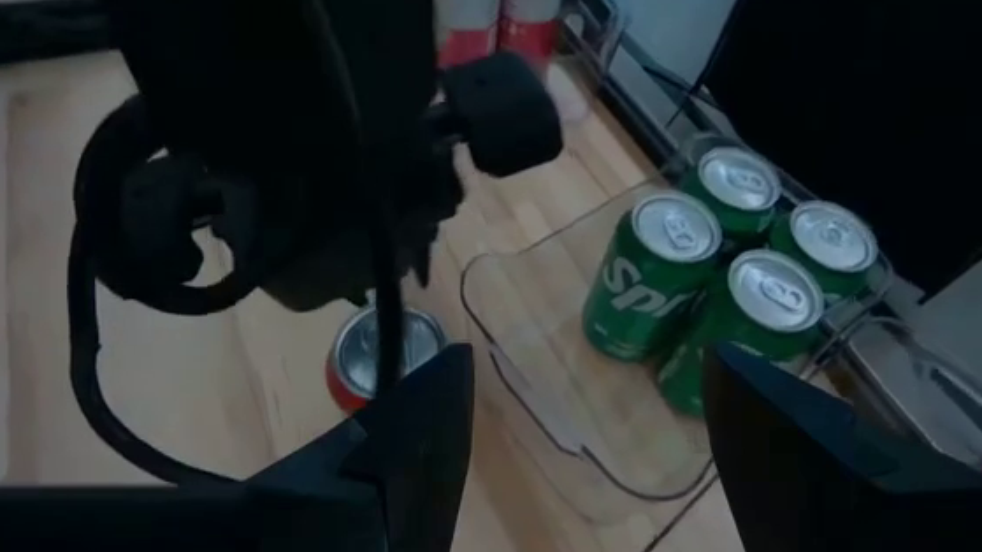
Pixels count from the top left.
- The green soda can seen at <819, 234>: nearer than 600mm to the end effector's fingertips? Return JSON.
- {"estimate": true}
